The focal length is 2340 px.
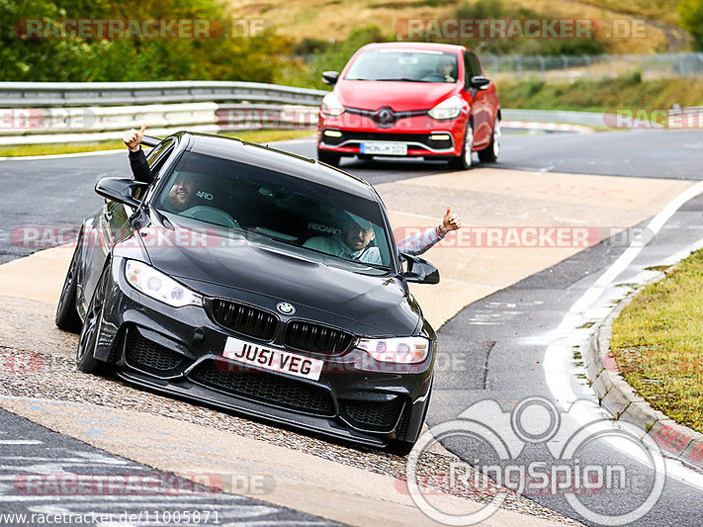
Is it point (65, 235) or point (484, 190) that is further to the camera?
point (484, 190)

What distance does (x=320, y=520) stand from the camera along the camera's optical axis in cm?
980

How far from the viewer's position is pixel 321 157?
38248mm

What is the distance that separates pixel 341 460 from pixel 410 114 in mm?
25026

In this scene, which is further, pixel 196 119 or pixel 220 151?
pixel 196 119

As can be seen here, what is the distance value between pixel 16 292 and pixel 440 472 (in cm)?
777

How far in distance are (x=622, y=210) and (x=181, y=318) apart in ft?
74.3

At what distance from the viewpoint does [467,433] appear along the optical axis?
16.0 meters

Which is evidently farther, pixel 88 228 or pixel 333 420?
pixel 88 228

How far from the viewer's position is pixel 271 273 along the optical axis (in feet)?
44.1

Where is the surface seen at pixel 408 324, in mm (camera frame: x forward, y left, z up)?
(13642, -335, -358)

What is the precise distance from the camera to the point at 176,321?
41.9 ft

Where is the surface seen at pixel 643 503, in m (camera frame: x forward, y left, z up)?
(13.45, -1.68, -1.38)

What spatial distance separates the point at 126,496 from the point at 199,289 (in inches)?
129

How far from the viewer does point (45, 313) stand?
18.6 metres

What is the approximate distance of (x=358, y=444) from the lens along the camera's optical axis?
1326cm

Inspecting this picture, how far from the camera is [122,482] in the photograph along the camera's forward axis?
1014 cm

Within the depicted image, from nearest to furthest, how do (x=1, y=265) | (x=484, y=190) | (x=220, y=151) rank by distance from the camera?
(x=220, y=151) < (x=1, y=265) < (x=484, y=190)

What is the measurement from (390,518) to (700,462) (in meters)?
5.21

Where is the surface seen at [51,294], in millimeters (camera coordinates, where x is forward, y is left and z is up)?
(20722, 2659, -272)

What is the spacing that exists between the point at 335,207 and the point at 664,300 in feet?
30.5

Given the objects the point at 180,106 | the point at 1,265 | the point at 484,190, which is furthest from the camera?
the point at 180,106

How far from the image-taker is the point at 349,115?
37.3 m
